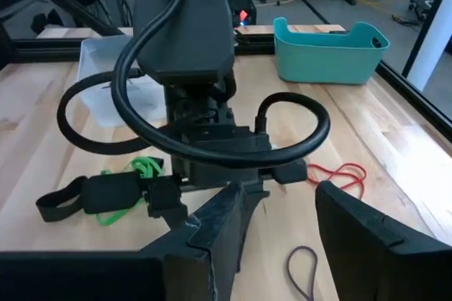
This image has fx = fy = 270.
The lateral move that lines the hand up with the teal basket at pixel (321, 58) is 3.8 inches to the right.
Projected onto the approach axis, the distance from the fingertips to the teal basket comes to 15.7 inches.
